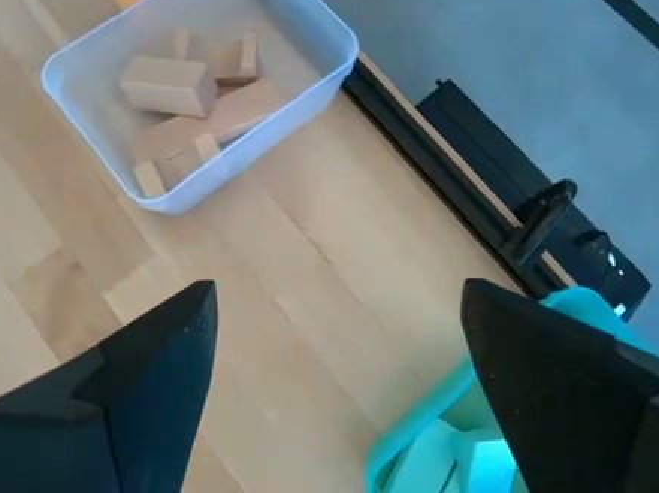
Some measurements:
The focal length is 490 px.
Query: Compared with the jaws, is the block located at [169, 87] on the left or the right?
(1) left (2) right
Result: (1)
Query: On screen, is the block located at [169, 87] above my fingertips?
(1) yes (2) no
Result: (1)
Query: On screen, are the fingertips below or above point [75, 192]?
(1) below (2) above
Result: (1)
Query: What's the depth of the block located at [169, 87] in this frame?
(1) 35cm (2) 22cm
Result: (1)
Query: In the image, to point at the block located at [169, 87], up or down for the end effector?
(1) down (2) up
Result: (2)
